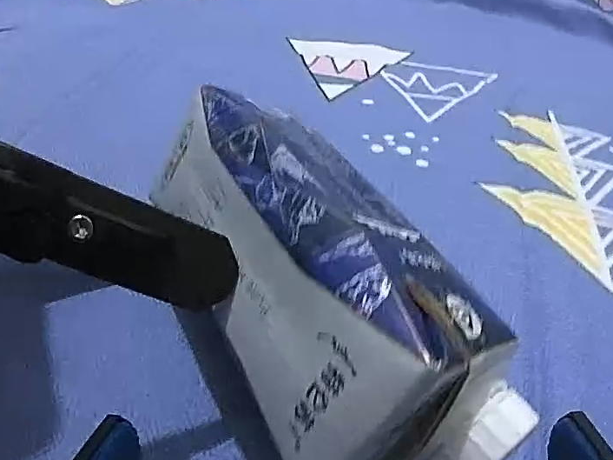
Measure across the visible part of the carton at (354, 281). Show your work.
True size: about 5.2 cm
Endpoints: (229, 344), (430, 243)
Apparent size = sqrt((430 - 229)^2 + (344 - 243)^2) = 225 px
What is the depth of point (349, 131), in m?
0.27
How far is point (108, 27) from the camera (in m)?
0.41
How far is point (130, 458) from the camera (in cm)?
10.7
